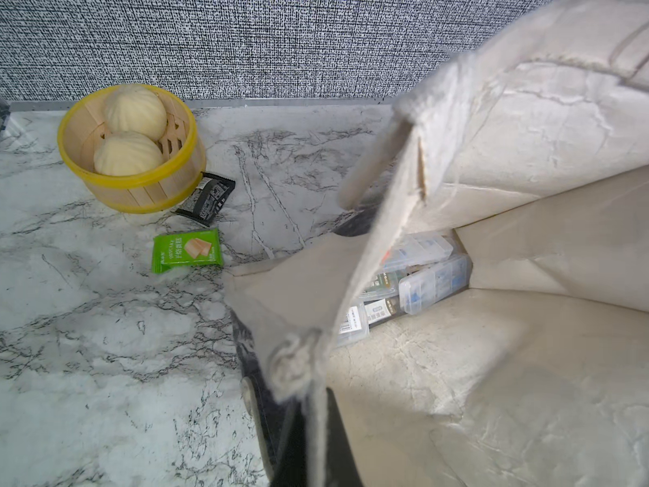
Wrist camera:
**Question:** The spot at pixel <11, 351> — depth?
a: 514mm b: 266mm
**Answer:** b

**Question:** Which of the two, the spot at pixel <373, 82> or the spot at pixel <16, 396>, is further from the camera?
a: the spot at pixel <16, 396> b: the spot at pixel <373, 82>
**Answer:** b

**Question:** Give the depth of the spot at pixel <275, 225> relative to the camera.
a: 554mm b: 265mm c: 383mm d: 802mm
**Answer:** c

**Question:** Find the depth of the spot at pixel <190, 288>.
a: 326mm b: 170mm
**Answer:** a

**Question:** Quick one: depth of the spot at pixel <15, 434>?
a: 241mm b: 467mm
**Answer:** a

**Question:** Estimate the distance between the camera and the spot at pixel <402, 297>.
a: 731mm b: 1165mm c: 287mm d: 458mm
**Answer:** c

